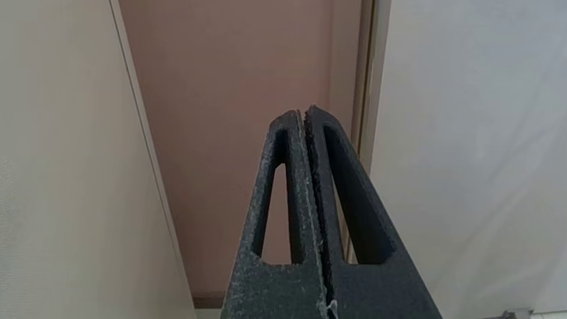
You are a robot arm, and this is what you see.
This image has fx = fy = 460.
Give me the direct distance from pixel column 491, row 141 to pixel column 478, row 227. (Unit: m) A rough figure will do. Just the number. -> 0.17
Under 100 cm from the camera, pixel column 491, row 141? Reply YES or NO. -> YES
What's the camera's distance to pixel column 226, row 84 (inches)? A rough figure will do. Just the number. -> 25
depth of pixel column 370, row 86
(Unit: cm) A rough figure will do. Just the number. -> 55
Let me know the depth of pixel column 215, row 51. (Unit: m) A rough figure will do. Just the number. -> 0.60
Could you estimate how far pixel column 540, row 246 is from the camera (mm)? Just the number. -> 753
